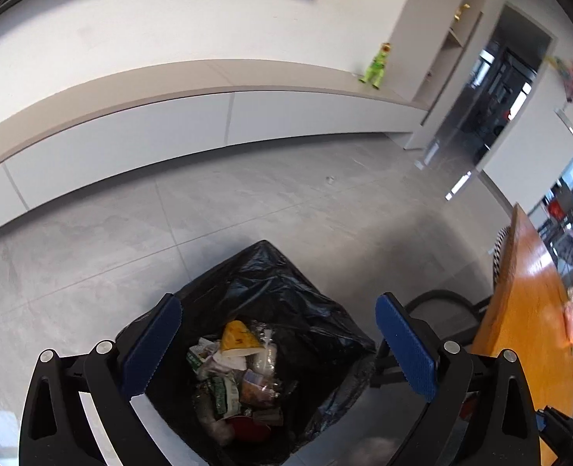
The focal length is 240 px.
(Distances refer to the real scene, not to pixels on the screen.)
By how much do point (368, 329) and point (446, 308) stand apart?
405mm

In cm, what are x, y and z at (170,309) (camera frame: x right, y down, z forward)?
(-5.0, 3.3, 9.2)

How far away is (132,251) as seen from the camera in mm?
572

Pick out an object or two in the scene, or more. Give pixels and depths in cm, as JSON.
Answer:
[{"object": "lined bin", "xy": [278, 282], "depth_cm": 43.3}]

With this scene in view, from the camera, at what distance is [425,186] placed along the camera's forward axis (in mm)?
1224

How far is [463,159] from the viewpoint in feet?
6.37

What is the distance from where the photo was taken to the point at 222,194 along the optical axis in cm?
76.9

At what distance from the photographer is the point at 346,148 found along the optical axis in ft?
3.80

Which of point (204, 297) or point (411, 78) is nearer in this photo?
point (204, 297)

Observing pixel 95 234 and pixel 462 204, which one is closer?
pixel 95 234

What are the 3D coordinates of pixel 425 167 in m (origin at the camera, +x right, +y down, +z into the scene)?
(0.941, -0.444, 1.384)

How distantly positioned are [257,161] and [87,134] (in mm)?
641

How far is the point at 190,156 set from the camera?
2.752 feet

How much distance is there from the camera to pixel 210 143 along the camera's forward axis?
0.63 meters

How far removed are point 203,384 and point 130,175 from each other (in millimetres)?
723

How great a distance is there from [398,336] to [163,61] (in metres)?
0.86

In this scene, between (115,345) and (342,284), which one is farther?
(342,284)

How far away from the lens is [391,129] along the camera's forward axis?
3.614 feet
